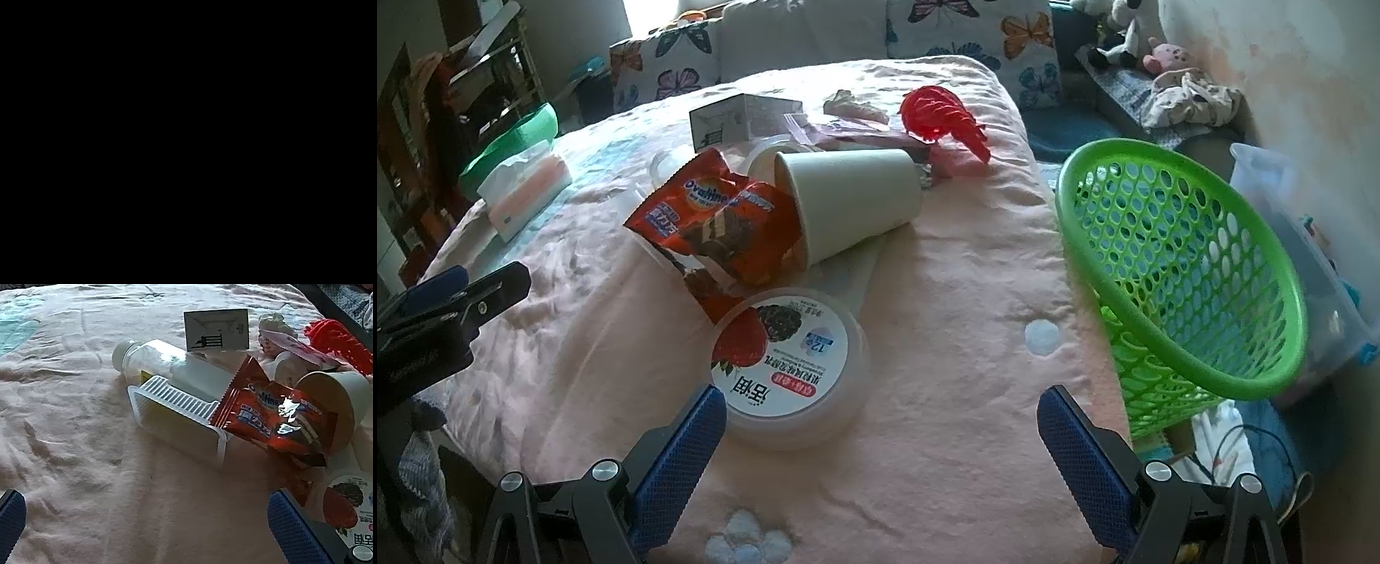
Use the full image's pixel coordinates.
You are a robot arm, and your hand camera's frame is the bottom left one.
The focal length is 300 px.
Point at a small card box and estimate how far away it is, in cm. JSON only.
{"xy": [217, 331], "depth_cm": 28.3}
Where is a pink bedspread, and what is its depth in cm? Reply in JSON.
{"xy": [96, 515], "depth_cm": 21.1}
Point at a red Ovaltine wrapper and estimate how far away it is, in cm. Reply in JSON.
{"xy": [276, 413], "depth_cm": 22.0}
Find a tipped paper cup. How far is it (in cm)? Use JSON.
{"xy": [339, 403], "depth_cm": 21.5}
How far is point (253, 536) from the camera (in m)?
0.192
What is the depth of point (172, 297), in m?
0.520
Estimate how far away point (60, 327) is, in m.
0.444
